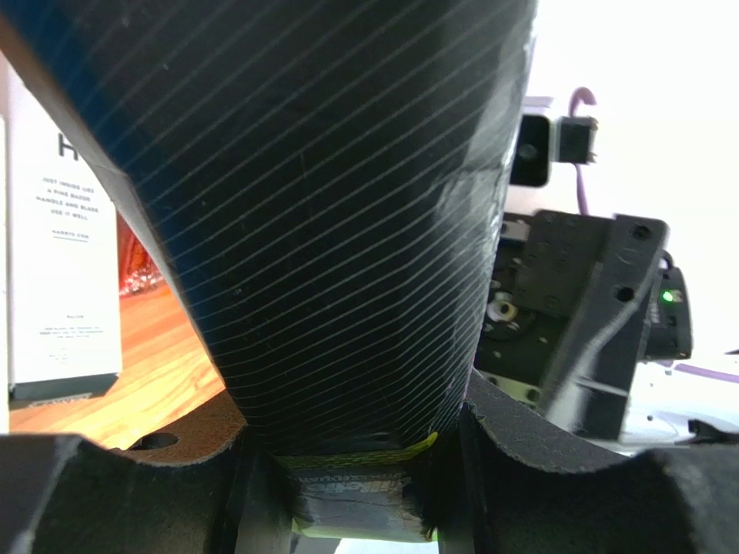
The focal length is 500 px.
What distance is the spot at 259,479 from the camera at? -> 6.9 centimetres
What distance is the spot at 513,355 from the camera at? -> 24.6 centimetres
What distance is the spot at 715,250 from the camera at? -> 67.9 centimetres
What distance is the spot at 675,245 from the camera at? -> 69.5 centimetres
What distance is the spot at 277,515 from the camera at? -> 8.4 centimetres
